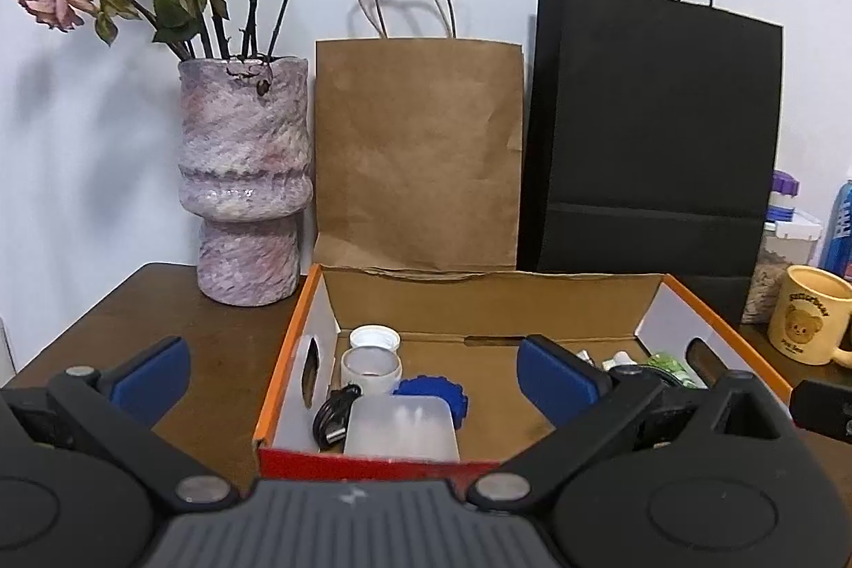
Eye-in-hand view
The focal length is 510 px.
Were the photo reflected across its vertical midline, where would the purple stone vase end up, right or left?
right
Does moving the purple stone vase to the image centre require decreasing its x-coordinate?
no
